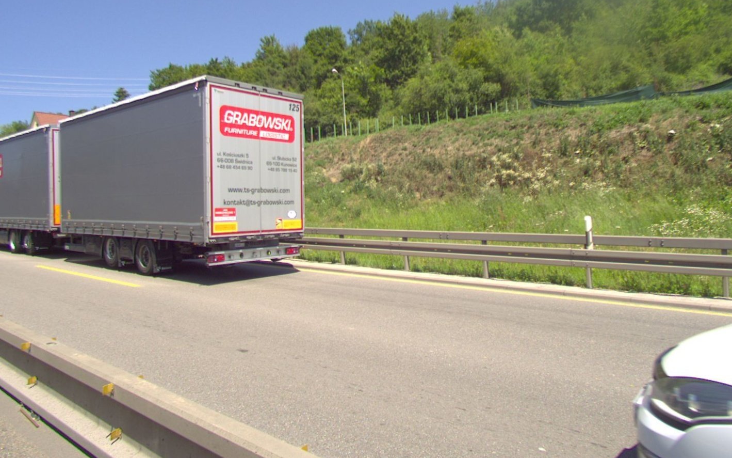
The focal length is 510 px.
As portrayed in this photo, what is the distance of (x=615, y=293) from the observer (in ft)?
28.1

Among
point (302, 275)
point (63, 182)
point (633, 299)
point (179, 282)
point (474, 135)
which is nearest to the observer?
point (633, 299)

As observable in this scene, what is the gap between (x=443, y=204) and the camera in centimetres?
2239

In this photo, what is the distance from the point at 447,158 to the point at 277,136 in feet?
57.4

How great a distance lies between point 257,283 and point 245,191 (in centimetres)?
235

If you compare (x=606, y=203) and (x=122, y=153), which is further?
(x=606, y=203)

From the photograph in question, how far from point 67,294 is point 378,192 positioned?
1776 centimetres

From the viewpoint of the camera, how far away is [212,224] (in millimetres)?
9730

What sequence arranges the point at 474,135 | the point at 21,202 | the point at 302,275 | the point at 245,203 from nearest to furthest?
the point at 245,203
the point at 302,275
the point at 21,202
the point at 474,135

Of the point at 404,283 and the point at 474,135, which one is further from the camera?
the point at 474,135

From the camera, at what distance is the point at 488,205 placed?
19.8 meters

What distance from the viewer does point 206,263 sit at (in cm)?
1115

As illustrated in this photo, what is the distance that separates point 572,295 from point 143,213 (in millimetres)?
8986

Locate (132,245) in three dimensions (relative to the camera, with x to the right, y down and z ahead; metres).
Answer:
(-5.54, 0.38, 12.16)

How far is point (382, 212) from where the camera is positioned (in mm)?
24423

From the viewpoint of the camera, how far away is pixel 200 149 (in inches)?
387

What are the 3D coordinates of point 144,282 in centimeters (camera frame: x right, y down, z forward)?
(-467, 109, 1080)

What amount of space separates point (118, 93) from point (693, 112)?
7614 cm

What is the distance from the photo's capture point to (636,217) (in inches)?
650

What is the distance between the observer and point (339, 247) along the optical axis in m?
12.7

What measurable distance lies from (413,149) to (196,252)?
1920 cm

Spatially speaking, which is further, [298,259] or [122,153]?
[122,153]

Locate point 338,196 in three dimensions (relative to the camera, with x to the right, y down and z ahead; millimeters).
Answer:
(-595, -682, 11027)
